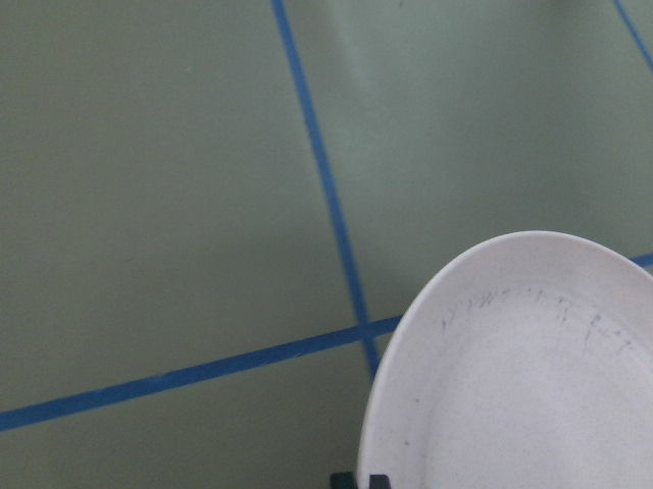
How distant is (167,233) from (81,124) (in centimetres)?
10.1

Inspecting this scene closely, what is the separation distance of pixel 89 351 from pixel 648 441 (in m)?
0.311

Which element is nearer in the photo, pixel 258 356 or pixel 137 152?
pixel 258 356

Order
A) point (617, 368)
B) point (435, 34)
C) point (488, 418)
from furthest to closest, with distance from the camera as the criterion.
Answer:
point (435, 34), point (617, 368), point (488, 418)

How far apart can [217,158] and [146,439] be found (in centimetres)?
19.3

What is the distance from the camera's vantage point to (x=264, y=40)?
398 mm

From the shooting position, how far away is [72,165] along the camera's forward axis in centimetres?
32.0

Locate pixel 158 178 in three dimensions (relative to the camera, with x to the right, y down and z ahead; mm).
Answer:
(-118, -48, 332)

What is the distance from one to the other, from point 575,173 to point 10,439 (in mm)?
471

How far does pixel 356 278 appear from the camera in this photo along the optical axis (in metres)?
0.342

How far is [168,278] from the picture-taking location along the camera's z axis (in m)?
0.309

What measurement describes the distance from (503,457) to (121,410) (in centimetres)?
20.9

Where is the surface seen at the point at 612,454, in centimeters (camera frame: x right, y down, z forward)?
(14.4, 10.5, 23.8)

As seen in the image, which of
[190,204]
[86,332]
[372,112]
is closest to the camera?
[86,332]

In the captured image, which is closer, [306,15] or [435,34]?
[306,15]

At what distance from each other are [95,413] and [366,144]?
0.270m

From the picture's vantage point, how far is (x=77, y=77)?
34.3 centimetres

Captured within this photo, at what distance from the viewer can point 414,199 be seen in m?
0.380

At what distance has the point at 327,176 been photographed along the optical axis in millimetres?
366

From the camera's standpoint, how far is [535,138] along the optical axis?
43.8cm

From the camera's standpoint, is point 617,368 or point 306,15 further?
point 306,15

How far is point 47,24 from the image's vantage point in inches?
13.88

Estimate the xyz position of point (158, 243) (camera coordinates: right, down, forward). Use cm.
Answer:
(-11.2, -0.2, 31.5)
